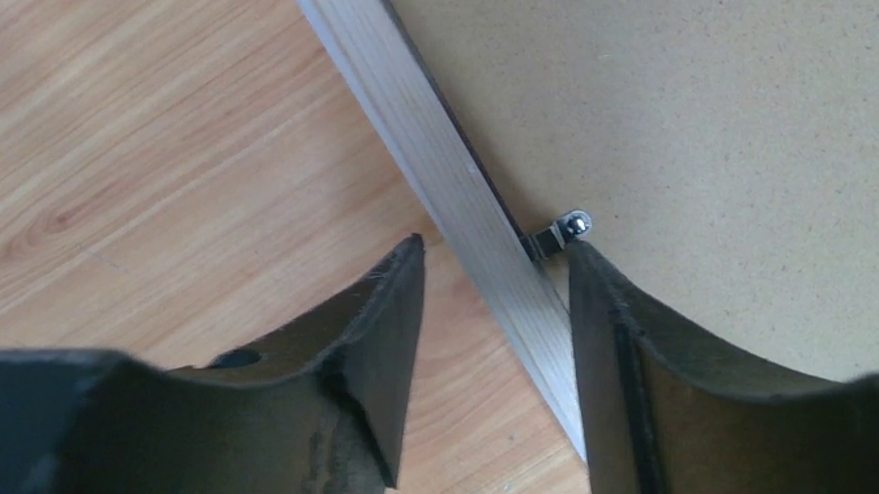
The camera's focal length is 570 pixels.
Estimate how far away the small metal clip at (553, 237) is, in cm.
15.6
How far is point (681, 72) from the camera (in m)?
0.149
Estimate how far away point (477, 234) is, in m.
0.154
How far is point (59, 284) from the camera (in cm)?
15.0
